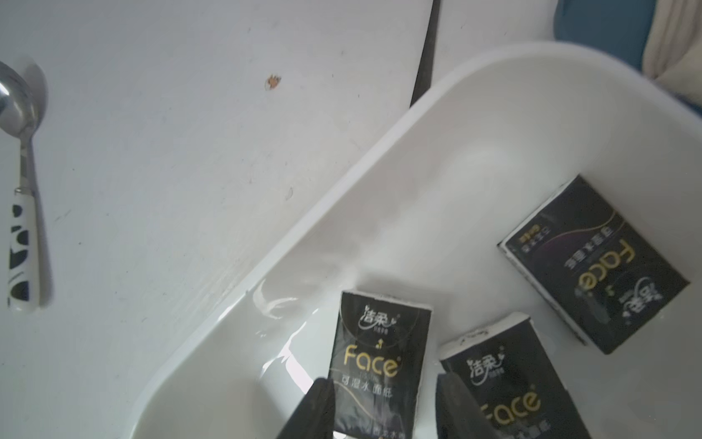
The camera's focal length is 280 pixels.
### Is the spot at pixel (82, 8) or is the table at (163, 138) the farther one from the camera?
The spot at pixel (82, 8).

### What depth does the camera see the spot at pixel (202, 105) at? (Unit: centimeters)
That's 20.4 cm.

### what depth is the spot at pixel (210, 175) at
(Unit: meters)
Depth: 0.195 m.

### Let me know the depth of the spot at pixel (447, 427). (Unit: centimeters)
That's 6.3 cm.

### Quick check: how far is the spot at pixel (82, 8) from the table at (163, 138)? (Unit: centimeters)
14.0 cm

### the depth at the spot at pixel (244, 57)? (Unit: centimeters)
I'd estimate 20.3 cm.

